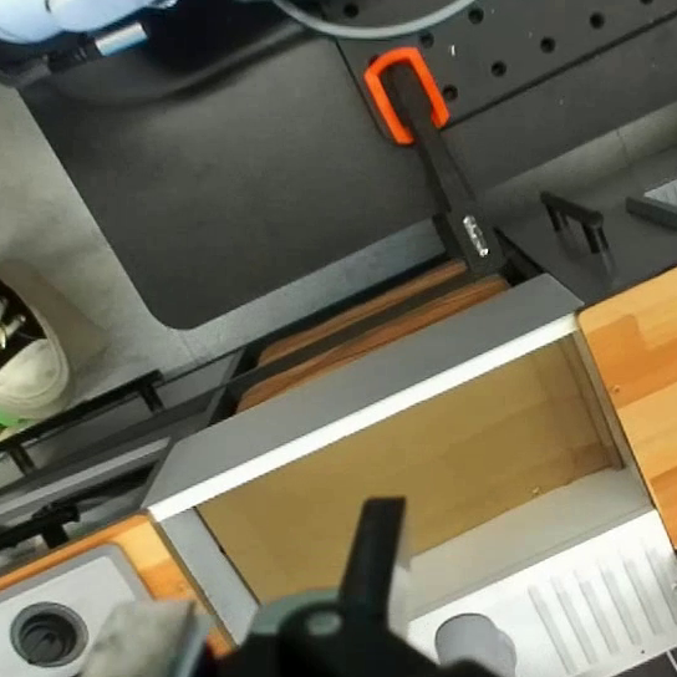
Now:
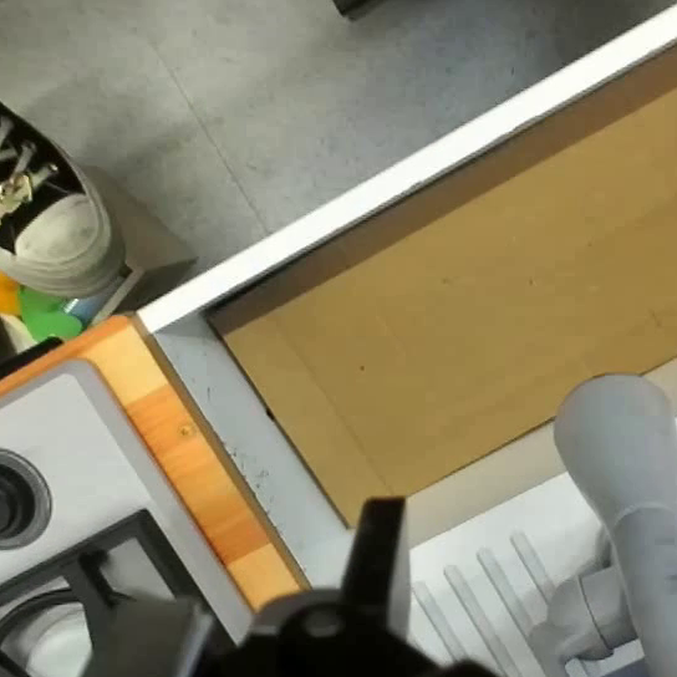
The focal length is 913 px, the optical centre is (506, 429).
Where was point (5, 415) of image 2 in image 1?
[57, 581]
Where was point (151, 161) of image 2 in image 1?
[72, 258]
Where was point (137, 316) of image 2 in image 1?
[149, 512]
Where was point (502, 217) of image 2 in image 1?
[391, 425]
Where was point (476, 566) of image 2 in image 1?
hidden
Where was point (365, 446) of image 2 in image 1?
[288, 567]
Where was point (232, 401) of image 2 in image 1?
[200, 549]
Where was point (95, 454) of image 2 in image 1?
[120, 605]
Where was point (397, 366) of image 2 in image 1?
[314, 516]
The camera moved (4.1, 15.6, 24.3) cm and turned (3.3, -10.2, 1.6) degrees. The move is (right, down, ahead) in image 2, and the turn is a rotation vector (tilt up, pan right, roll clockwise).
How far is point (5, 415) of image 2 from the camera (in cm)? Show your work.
Same point in image 1: (57, 581)
Lens distortion: small
With the camera's turn undone = (57, 581) rotated by (-3.3, 10.2, -1.6) degrees = (245, 633)
Parallax in x = 245 - 5 = 240 px
Pixels from centre = 245 - 506 = -261 px
Depth = (focal length * move right - pixels from centre * move ahead) / parallax = (913 * 4.1 - (-261) * 24.3) / 240 = (3743.3 - (-6342.3)) / 240 = 10085.6 / 240 = 42.0 cm
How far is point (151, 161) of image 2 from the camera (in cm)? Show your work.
Same point in image 1: (72, 258)
Lens distortion: small
With the camera's turn undone = (72, 258) rotated by (-3.3, 10.2, -1.6) degrees = (257, 330)
Parallax in y = 330 - 161 = 169 px
Pixels from centre = 330 - 429 = -99 px
Depth = (focal length * move down - pixels from centre * move ahead) / parallax = (913 * 15.6 - (-99) * 24.3) / 169 = (14242.8 - (-2405.7)) / 169 = 16648.5 / 169 = 98.5 cm
